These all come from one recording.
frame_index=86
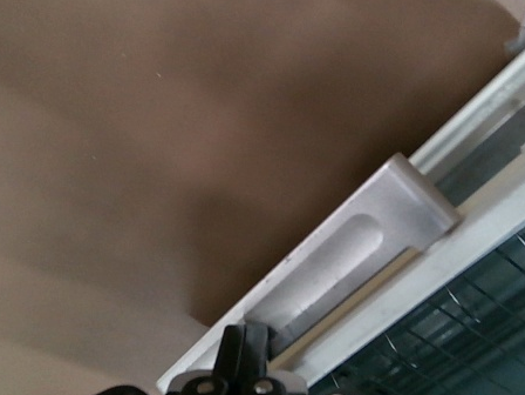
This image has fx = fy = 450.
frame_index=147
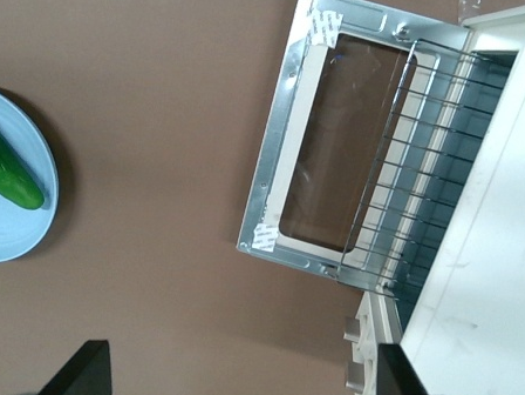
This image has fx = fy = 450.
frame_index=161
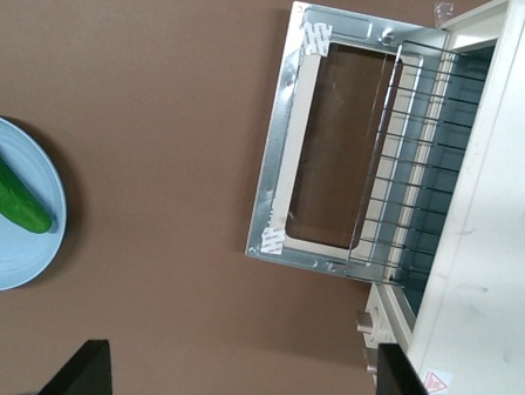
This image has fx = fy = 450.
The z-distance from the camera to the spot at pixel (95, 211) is 570 mm.
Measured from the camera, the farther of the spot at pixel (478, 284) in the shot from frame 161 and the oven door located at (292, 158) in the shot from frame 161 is the oven door located at (292, 158) in the shot from frame 161.
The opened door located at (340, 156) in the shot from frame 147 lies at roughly 505 mm from the camera.
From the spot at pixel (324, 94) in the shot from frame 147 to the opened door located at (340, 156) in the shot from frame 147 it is 72 mm.
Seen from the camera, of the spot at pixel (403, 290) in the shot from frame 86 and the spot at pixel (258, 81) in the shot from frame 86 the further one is the spot at pixel (258, 81) in the shot from frame 86.
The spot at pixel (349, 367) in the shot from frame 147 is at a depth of 423 mm.
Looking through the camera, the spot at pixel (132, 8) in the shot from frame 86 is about 243 mm away.
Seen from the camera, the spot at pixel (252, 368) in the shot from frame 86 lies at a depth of 122 mm.
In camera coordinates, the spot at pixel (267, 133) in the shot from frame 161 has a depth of 535 mm.
